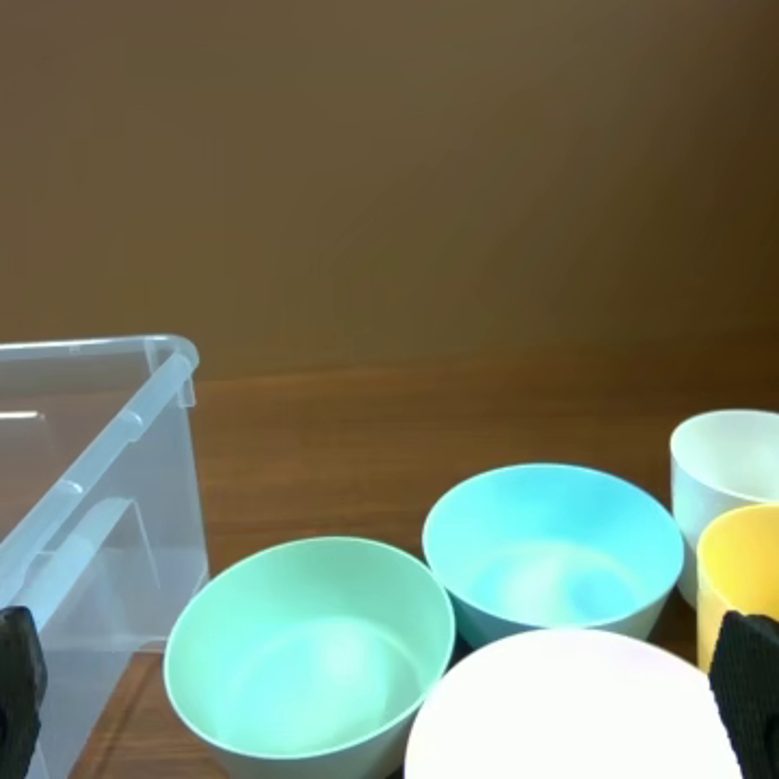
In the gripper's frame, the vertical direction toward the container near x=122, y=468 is down.
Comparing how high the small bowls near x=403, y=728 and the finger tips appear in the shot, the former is lower.
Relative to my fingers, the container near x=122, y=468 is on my left.
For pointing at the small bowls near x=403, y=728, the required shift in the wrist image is down.
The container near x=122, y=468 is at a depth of 26.9 cm.
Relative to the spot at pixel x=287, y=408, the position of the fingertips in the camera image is lower.
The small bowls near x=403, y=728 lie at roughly 24.6 cm from the camera.
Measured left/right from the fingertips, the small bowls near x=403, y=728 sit 0.2 cm right.
